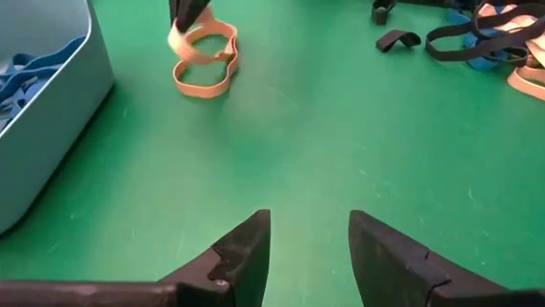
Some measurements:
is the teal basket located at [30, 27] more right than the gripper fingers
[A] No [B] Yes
[A] No
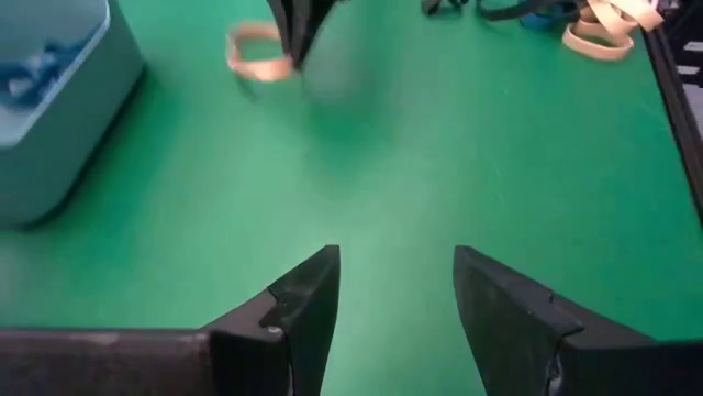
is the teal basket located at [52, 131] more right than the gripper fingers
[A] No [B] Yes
[A] No
